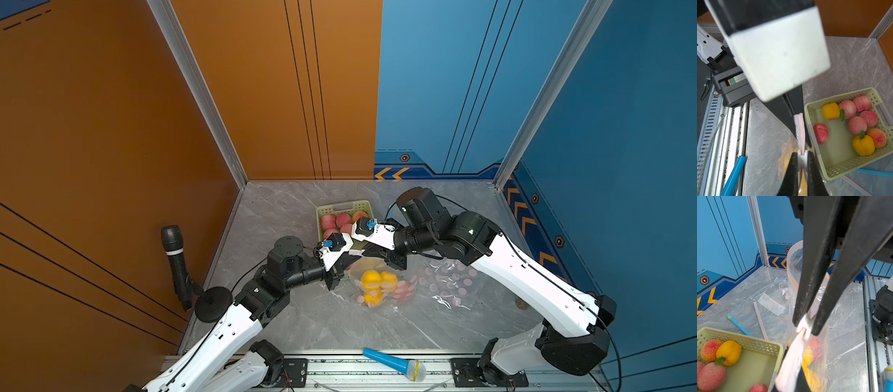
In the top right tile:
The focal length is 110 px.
Depth-wise, of the spare peaches @ (857, 124) and the pink zipper strip @ (800, 124), the nearer is the pink zipper strip.
The real-world width of the spare peaches @ (857, 124) is close to 6.2 cm.
